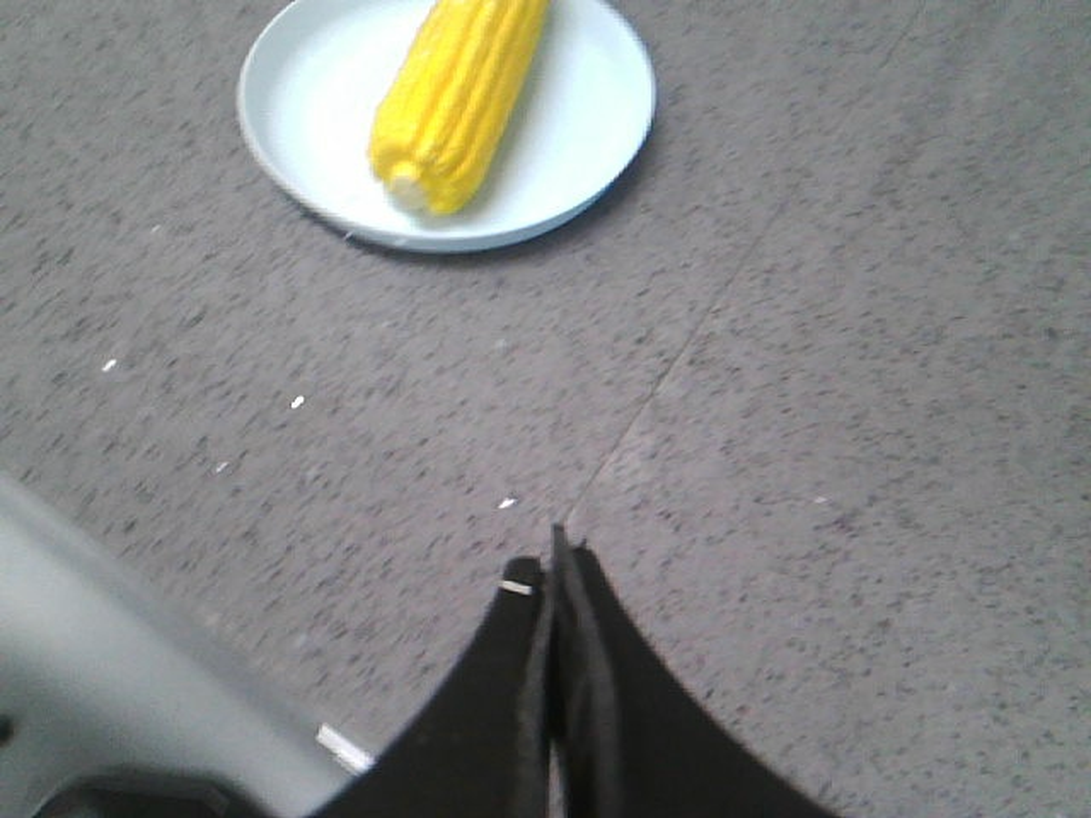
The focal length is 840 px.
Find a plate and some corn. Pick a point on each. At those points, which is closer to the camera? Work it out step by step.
Plate: pixel (590, 128), depth ≈ 39.6 cm
Corn: pixel (456, 101), depth ≈ 33.8 cm
Comparison: 33.8 < 39.6
Answer: corn
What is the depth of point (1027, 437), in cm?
32.3
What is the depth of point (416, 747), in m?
0.071
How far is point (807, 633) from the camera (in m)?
0.280
